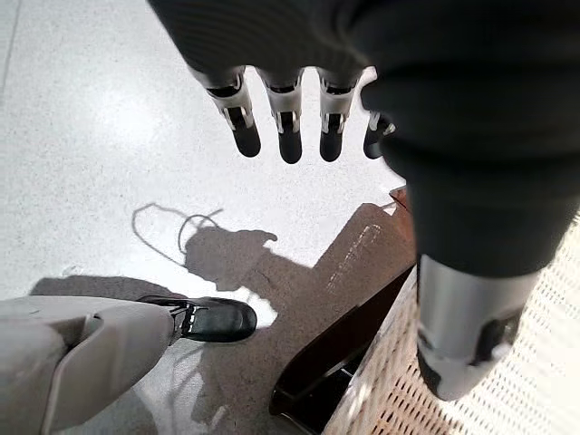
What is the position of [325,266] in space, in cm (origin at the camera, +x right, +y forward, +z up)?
(5.7, 55.2, -6.4)

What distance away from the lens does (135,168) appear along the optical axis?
19.10 inches

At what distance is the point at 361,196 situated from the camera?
59.6cm

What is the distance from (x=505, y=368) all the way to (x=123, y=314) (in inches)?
12.86

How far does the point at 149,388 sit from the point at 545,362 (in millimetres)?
515

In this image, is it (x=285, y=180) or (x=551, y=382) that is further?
(x=285, y=180)

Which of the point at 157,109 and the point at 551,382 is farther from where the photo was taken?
the point at 157,109

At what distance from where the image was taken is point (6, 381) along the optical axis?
0.135m

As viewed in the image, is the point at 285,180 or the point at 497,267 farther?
the point at 285,180

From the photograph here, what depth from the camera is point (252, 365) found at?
496 mm

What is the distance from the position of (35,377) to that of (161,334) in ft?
0.497

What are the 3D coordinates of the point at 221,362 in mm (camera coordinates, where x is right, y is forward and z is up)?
(-127, 484, -219)

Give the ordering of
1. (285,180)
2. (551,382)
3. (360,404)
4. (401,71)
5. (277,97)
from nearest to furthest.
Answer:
1. (401,71)
2. (277,97)
3. (360,404)
4. (551,382)
5. (285,180)

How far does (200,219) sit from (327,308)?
287 millimetres

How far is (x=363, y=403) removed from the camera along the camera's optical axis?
7.36 inches

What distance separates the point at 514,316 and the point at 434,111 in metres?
0.054

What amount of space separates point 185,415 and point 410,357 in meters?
0.415

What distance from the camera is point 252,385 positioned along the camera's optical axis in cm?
49.1

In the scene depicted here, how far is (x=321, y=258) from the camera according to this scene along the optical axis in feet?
1.811

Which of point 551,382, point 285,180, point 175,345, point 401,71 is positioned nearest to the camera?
point 401,71

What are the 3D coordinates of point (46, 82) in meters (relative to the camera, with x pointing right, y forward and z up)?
(-0.408, 0.461, 0.248)

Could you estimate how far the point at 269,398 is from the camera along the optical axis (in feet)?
1.618

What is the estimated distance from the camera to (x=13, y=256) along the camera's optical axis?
1.371ft
